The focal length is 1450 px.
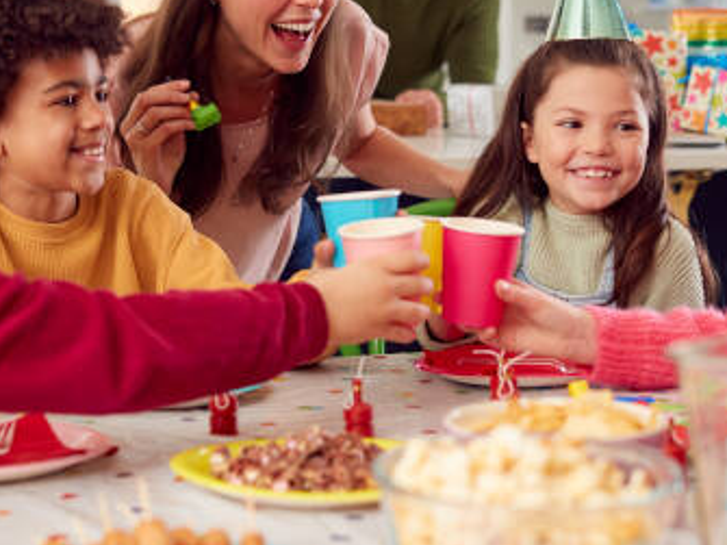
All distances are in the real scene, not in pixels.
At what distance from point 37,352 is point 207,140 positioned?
126cm

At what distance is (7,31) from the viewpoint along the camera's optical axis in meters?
1.87

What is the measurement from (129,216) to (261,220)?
2.05 feet

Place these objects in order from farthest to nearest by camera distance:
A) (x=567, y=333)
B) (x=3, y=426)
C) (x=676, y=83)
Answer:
(x=676, y=83), (x=567, y=333), (x=3, y=426)

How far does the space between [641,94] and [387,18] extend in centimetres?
322

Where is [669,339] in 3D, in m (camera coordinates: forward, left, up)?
(1.71, -0.36, -0.08)

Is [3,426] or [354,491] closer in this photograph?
[354,491]

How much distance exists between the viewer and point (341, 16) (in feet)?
8.72

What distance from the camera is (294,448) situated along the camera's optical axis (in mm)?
1279

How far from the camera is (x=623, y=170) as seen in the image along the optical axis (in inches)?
90.5

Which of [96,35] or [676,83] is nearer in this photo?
[96,35]

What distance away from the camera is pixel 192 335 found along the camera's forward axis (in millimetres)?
1360

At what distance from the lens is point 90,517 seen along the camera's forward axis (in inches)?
48.2

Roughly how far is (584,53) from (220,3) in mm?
630

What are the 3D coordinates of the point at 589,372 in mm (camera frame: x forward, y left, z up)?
(1776, -277, -122)

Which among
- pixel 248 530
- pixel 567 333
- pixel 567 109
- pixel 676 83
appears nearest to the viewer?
pixel 248 530

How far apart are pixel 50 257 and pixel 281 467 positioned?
80 centimetres

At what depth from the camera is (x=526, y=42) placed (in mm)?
7948

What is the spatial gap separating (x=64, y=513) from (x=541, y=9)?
22.9 feet

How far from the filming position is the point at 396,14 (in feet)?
17.9

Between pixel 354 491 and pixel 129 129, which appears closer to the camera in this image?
pixel 354 491

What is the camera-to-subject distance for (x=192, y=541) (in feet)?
3.33

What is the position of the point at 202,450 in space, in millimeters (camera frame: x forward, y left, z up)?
(1374, 152, -168)
